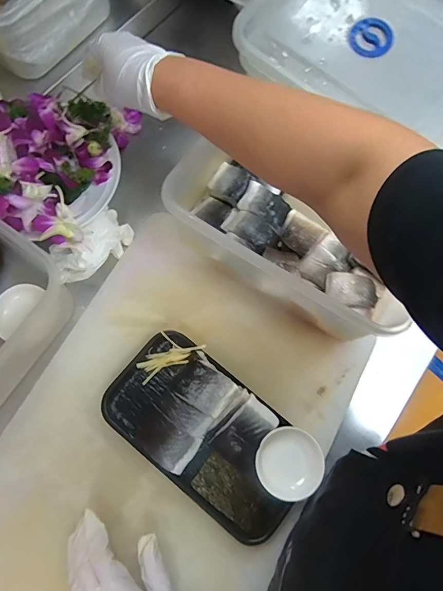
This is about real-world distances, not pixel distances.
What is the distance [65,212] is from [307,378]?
363mm

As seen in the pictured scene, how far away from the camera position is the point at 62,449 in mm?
445

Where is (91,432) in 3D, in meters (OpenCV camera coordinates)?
(-0.157, 0.166, 0.450)

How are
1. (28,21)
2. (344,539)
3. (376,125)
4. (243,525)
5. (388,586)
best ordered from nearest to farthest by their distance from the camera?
1. (388,586)
2. (344,539)
3. (376,125)
4. (243,525)
5. (28,21)

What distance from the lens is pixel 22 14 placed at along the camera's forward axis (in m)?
0.444

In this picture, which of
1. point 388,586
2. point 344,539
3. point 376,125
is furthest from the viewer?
point 376,125

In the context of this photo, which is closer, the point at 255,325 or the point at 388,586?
the point at 388,586

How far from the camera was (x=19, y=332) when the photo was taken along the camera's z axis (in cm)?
42.3

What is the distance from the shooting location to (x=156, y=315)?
48.2cm

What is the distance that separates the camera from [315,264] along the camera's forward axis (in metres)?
0.486

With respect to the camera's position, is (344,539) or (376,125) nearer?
(344,539)

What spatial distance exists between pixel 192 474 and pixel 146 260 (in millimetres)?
267

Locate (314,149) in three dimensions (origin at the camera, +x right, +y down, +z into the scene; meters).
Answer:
(0.074, -0.116, 0.297)

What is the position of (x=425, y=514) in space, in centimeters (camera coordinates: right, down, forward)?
(10.6, 11.4, 19.4)

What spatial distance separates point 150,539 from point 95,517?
0.064m

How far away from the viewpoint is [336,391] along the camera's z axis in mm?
469

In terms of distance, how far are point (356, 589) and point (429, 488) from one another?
0.069 meters

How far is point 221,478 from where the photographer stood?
414 millimetres

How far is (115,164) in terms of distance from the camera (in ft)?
1.618

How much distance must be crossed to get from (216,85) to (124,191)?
11.27 inches

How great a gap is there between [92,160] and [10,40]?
0.555 feet

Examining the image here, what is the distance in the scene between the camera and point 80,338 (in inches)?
18.52

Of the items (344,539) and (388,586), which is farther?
(344,539)
